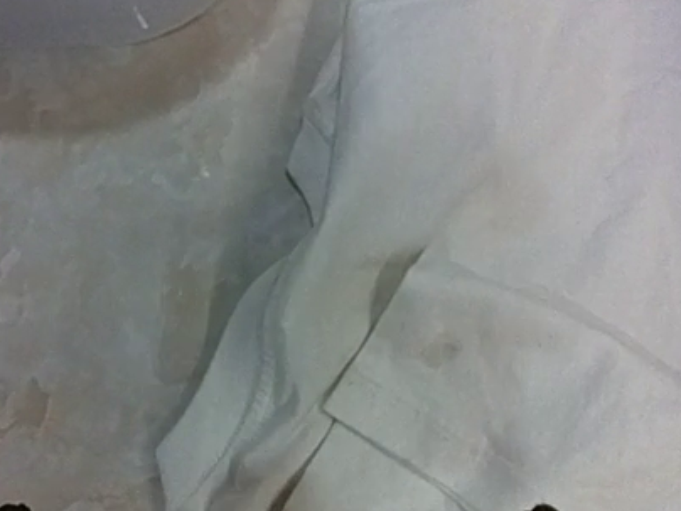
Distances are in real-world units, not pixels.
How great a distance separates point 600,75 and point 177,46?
201 millimetres

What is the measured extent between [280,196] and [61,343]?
108 millimetres

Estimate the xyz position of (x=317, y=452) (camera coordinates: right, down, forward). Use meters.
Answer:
(-0.007, 0.072, 0.200)

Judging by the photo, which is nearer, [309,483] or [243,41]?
[309,483]

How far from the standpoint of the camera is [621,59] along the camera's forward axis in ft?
0.824

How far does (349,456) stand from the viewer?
0.201 metres

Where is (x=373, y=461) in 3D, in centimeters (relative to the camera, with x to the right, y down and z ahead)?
(1.3, 7.5, 20.1)

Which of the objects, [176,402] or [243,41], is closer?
[176,402]

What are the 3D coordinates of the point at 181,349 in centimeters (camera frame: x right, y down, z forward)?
(-6.1, 3.6, 21.1)

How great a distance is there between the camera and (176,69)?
244 mm

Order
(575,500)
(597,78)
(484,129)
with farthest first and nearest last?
1. (597,78)
2. (484,129)
3. (575,500)

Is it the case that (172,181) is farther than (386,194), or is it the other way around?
(172,181)

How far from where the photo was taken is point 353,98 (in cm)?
20.2

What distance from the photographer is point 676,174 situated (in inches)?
9.25

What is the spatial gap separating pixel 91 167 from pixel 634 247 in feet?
0.777

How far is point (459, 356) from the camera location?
207 mm

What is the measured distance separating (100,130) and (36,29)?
0.191 ft

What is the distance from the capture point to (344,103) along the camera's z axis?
204mm

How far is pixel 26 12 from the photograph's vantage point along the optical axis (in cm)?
20.5

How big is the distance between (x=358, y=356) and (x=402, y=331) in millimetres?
19

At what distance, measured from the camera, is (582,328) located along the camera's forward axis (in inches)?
7.88

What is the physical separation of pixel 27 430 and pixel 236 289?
0.105 meters

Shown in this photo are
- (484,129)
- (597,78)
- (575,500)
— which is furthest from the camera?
(597,78)
